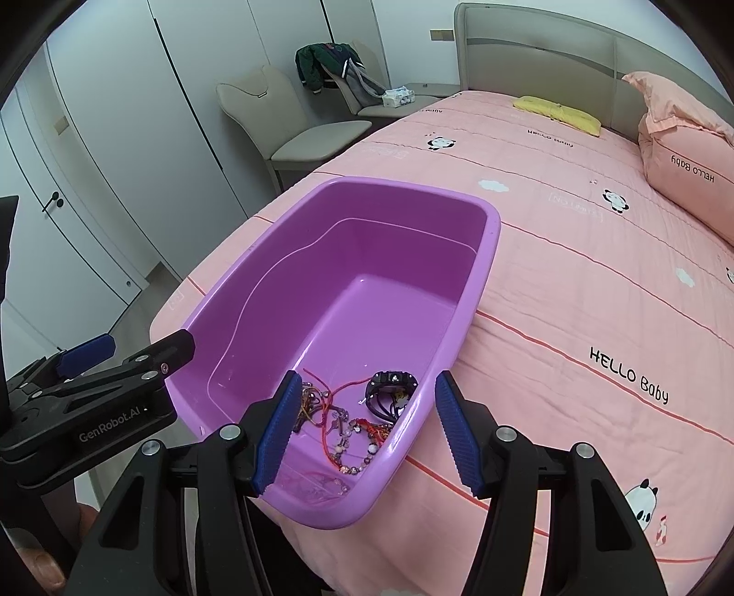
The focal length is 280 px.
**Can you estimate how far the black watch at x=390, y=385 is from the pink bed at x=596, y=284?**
The distance is about 429 millimetres.

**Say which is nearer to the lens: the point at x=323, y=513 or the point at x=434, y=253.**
The point at x=323, y=513.

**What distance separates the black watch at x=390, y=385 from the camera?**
Roughly 329 millimetres from the viewpoint.

